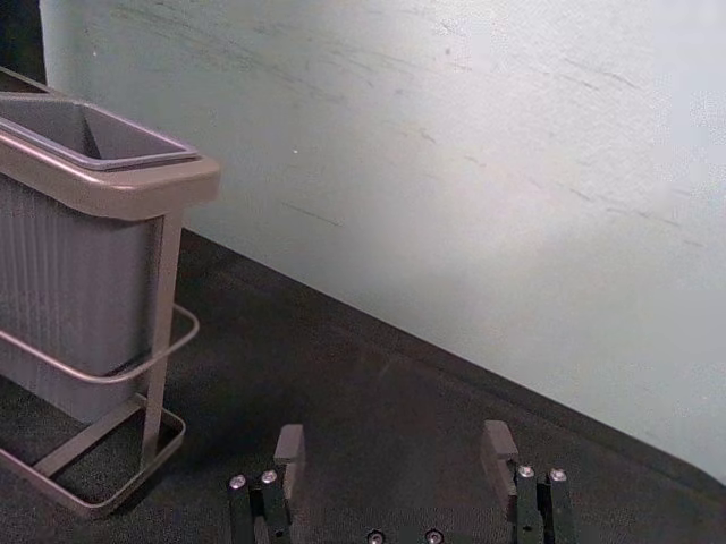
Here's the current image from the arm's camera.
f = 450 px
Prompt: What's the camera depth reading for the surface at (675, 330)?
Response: about 63.0 cm

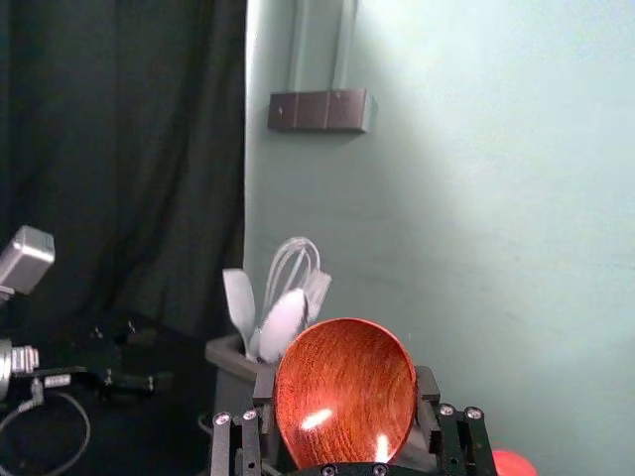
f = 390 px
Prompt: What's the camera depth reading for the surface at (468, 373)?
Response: about 79.2 cm

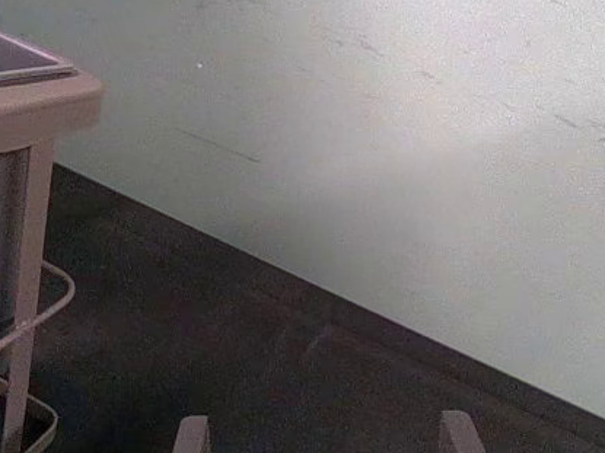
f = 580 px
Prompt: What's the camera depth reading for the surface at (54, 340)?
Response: about 30.4 cm

